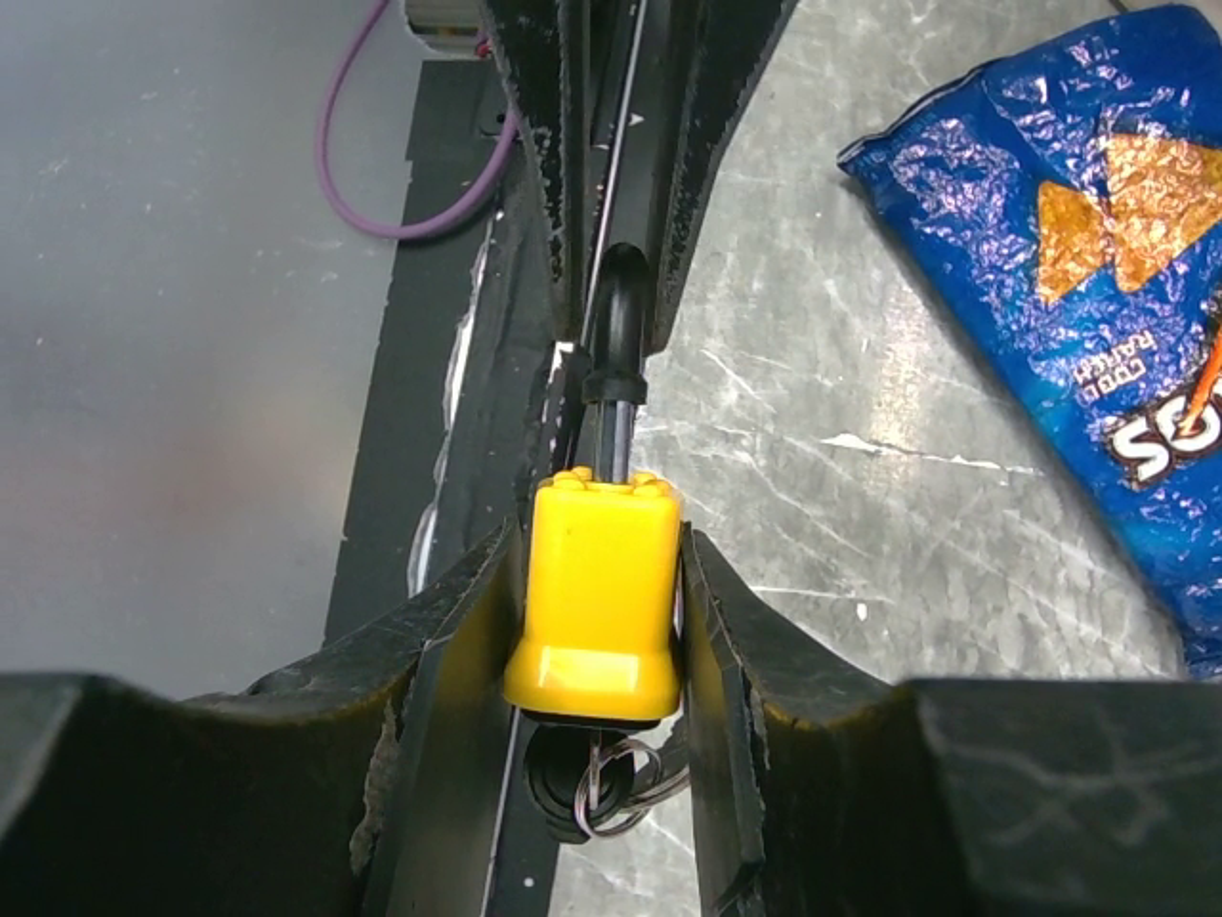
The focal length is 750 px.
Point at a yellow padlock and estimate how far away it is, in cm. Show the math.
Pixel: (592, 658)
Edges: (590, 716), (605, 484)
Size in pixels = sqrt((605 - 590)^2 + (716 - 484)^2) = 232 px
Physical size ≈ 3.5 cm
Depth = focal length * physical size / size in pixels = 750 * 3.5 / 232 = 11.3 cm
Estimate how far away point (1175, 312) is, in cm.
33.9
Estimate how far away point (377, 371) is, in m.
0.439
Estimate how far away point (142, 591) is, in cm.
44.8
